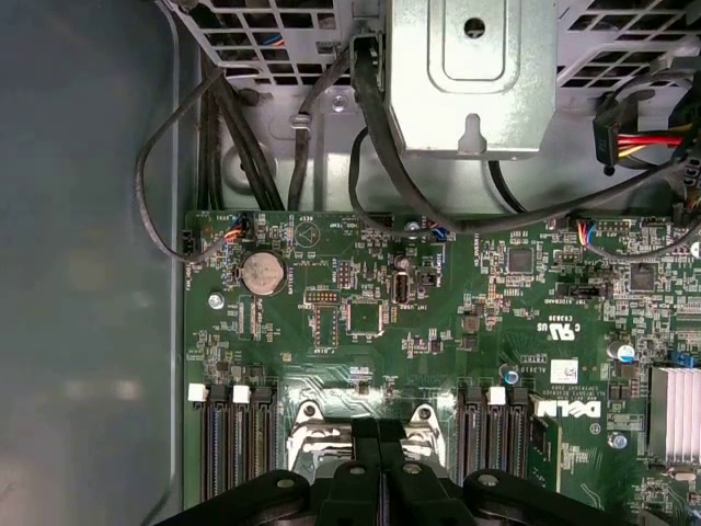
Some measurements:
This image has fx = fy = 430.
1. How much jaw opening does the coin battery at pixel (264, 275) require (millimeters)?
22 mm.
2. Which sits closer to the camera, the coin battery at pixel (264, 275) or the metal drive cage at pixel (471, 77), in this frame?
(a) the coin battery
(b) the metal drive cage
b
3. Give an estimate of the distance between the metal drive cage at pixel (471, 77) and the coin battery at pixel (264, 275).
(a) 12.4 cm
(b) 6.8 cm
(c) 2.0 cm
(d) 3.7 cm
a
